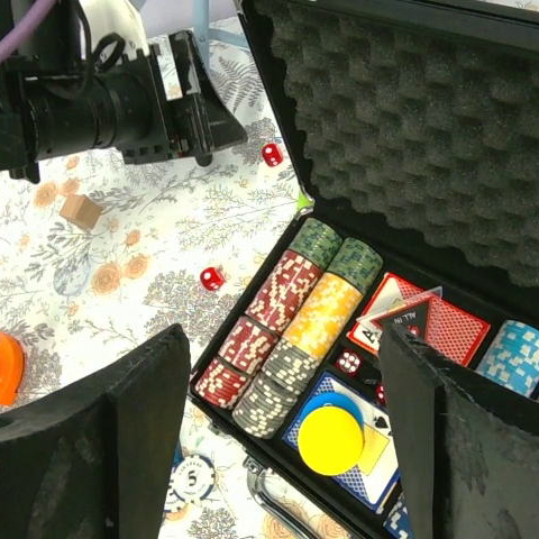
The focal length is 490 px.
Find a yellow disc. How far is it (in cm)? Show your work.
Location: (329, 431)
Endpoints: (315, 411), (345, 470)
Apparent span = sqrt((345 - 315)**2 + (470 - 411)**2) = 66 px
Actual span ~ 4.8 cm
Distance from the camera = focal length * actual span / apparent span = 490 * 4.8 / 66 = 35.6 cm
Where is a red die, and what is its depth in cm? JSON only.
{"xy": [270, 151], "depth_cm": 51.7}
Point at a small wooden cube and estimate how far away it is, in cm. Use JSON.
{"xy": [81, 212], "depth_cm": 57.1}
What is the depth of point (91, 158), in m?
0.635
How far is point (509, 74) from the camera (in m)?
0.223
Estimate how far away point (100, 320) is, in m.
0.533
